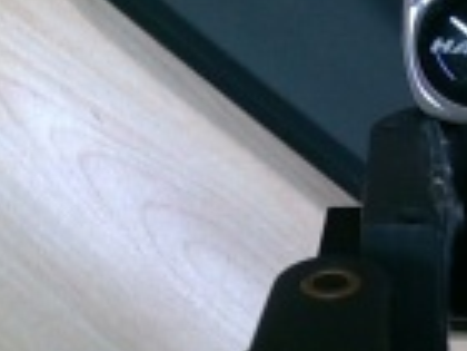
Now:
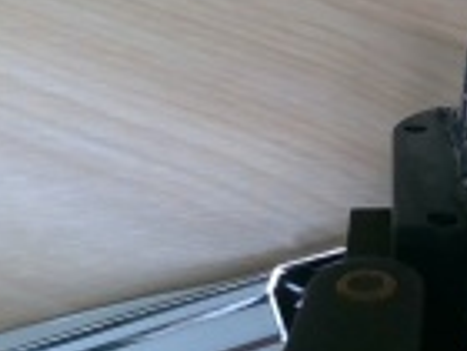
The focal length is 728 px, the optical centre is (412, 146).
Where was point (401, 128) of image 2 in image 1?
on the gripper
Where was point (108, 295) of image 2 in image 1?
out of view
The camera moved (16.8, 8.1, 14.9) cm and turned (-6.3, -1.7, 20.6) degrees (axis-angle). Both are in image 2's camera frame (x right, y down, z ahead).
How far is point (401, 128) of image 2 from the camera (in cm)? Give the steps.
Match in image 1: it moves with the camera, so can't triangulate
Estimated depth: about 9.7 cm
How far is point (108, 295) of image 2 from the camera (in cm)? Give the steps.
Match in image 1: out of view, so can't triangulate
Estimated depth: about 12.8 cm
